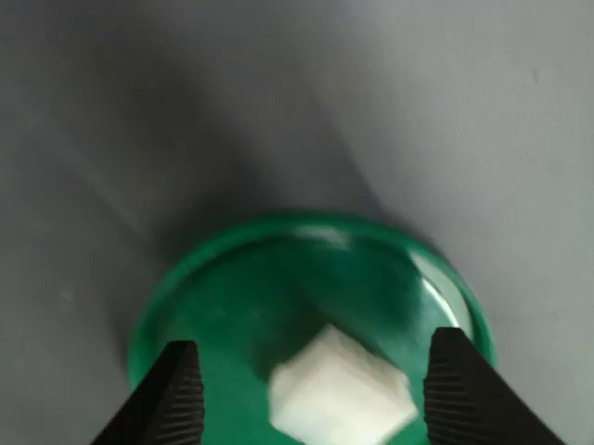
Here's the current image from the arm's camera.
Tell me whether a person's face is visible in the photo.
No, no face is visible.
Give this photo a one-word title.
Gripper
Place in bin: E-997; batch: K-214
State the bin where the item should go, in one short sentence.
The item should go in bin E-997.
What is the true 3D distance from point (x=370, y=336) to point (x=98, y=72)? No need to be exact.
0.08 m
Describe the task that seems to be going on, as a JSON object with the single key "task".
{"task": "picking up a small white object from a round green container, or placing it there"}
